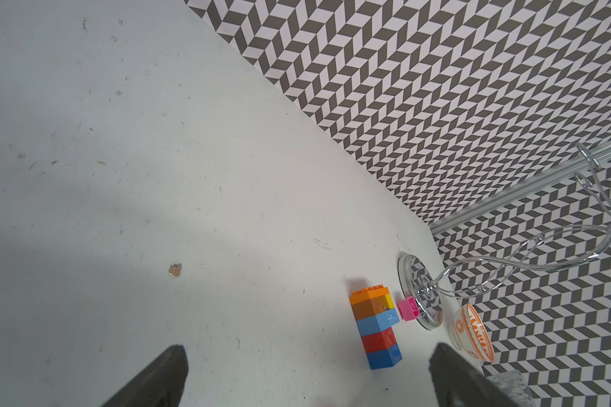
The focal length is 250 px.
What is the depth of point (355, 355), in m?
0.314
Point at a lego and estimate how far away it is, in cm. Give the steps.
Position in the image: (384, 358)
Endpoints: (369, 363), (400, 353)
Size in pixels = √((400 - 369)² + (363 - 353)²) = 33 px
Physical size ≈ 4.2 cm
Distance from the camera = focal length · physical size / size in pixels = 250 · 4.2 / 33 = 31.8 cm
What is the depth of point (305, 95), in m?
0.509
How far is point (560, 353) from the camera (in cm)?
62.6
